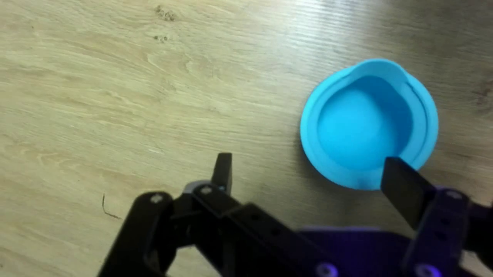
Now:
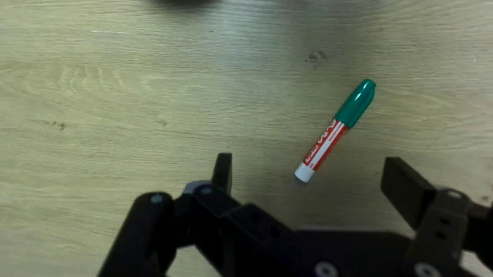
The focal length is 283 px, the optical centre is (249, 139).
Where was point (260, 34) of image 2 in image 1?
hidden
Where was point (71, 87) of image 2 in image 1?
hidden
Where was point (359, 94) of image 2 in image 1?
out of view
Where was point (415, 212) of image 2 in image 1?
on the gripper
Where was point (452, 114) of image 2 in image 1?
out of view
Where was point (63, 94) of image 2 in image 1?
hidden
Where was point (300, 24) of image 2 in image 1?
hidden
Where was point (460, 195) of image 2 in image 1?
on the gripper
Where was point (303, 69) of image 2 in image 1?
hidden
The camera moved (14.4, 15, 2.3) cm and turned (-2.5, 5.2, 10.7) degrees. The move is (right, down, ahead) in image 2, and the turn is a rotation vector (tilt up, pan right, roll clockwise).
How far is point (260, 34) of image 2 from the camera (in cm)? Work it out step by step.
In image 1: hidden, so can't triangulate
Depth by eye ~ 29.0 cm
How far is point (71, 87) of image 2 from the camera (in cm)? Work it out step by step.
In image 1: hidden, so can't triangulate
Depth by eye ~ 32.2 cm
